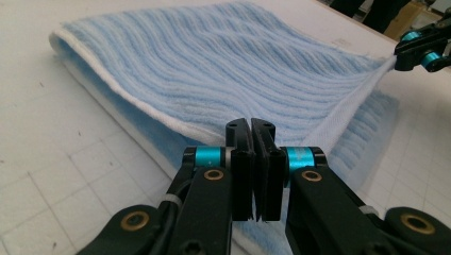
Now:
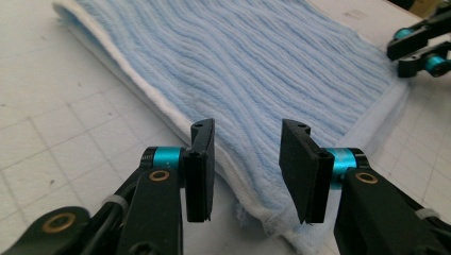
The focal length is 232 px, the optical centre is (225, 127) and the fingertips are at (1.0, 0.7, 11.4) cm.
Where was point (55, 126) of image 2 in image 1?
[57, 182]
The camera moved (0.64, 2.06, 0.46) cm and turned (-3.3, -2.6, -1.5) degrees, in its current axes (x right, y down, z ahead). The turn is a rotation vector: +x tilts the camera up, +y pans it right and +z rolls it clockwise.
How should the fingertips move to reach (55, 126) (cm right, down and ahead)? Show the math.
Match in image 1: (57, 182)
Lens distortion: small
Without the rotation = (57, 182) rotated by (3.3, 2.6, 1.5) degrees = (73, 163)
Parallax in y = 163 - 126 = 37 px
Pixels from centre = 163 - 127 = 36 px
Depth = (focal length * move down - pixels from centre * move ahead) / parallax = (232 * 2.06 - 36 * 0.46) / 37 = (477.92 - 16.56) / 37 = 461.36 / 37 = 12.5 cm
Right of the camera ~ -9.3 cm
Down from the camera ~ 0.0 cm
From the fingertips = (right, down, depth) - fingertips = (-9.3, 0.0, 12.5) - (1.0, 0.7, 11.4) = (-10.3, -0.7, 1.1) cm
Between the fingers? no
